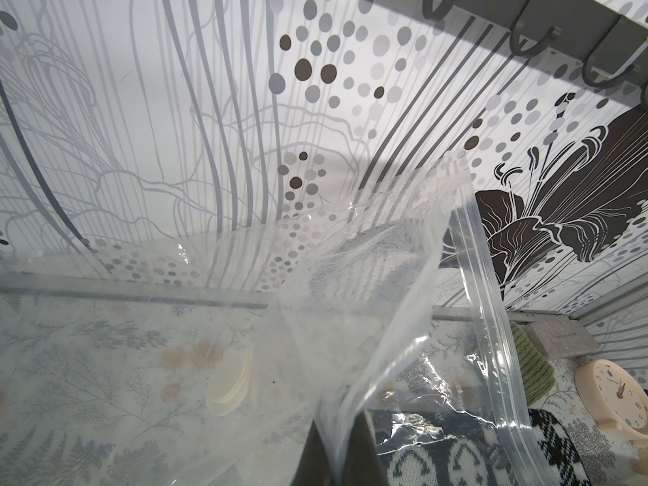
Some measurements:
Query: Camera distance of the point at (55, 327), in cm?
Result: 35.8cm.
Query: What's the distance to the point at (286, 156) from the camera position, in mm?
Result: 297mm.
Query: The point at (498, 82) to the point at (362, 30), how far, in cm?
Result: 13.9cm.
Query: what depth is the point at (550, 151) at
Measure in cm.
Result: 31.3cm.
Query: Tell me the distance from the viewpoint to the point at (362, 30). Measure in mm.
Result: 218mm.
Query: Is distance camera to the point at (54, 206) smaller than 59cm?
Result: Yes.
